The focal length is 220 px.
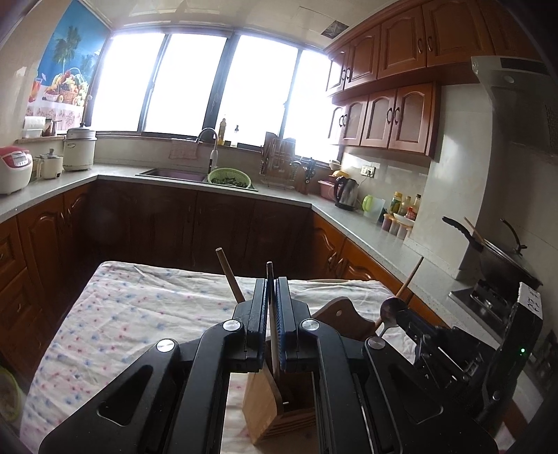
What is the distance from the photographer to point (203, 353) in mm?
61

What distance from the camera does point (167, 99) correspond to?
5.178ft

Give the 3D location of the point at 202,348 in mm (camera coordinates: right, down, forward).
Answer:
(-23, 41, 63)

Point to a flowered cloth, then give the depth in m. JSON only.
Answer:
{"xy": [139, 307], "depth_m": 0.321}

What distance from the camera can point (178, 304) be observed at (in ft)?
1.199

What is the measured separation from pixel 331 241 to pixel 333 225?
3.37 inches

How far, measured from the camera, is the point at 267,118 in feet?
5.973

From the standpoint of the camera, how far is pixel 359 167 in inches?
68.99

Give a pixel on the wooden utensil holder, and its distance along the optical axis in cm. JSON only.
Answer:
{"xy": [264, 401], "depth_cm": 13.6}

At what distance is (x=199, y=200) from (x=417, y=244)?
121.1 cm

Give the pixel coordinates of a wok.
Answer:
(502,254)

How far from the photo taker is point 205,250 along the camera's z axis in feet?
4.452

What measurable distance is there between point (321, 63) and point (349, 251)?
6.447 feet

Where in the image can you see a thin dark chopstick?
(269, 272)

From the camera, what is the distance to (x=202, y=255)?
1367 mm

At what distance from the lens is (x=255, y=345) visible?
71mm

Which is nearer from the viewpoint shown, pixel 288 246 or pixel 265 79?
pixel 288 246

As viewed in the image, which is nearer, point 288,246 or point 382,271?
point 382,271

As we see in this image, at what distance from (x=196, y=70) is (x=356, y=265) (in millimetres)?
2052

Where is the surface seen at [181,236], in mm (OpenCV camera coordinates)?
(-550, 45, 1288)

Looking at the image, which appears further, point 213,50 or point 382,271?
point 213,50
